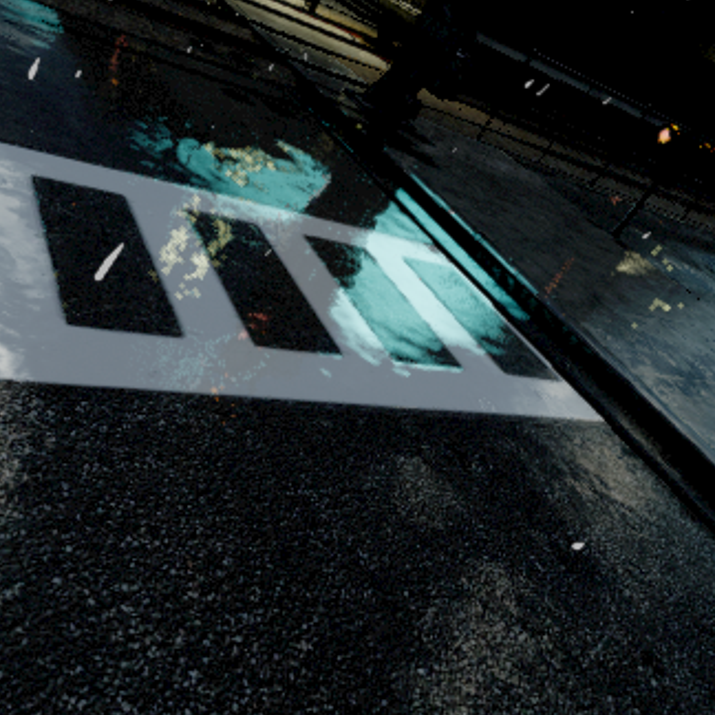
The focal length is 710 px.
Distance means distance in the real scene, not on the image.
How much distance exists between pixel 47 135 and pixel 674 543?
615 cm

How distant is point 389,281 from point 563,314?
2173 millimetres

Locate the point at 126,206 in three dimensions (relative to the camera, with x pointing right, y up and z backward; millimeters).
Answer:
(-1968, 1286, -5696)

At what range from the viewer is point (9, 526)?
3.06 meters

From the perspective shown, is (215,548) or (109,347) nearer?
(215,548)

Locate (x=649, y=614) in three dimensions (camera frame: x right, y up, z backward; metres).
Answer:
(1.78, -1.54, -5.25)

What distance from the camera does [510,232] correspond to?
1018 centimetres

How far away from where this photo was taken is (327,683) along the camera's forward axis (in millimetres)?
3453

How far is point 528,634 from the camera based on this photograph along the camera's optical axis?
4.45 m

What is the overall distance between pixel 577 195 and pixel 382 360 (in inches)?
469

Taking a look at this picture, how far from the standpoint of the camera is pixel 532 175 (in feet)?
48.5

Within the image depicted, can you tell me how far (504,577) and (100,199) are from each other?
4.00 meters

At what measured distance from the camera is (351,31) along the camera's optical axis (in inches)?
789

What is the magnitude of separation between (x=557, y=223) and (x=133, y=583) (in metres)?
10.4

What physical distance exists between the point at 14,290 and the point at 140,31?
759 centimetres

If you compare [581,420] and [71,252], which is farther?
[581,420]

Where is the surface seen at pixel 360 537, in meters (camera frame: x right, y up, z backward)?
(-0.02, -0.96, -4.27)

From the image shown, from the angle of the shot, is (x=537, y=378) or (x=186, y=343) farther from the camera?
(x=537, y=378)

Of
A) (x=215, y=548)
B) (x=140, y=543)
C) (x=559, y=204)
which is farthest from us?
(x=559, y=204)

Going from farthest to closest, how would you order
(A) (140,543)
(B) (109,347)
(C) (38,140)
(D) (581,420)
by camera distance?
(D) (581,420) → (C) (38,140) → (B) (109,347) → (A) (140,543)

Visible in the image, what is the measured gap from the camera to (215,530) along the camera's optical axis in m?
3.70

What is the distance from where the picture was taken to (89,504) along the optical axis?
3.38 metres

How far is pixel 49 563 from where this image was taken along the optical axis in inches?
120
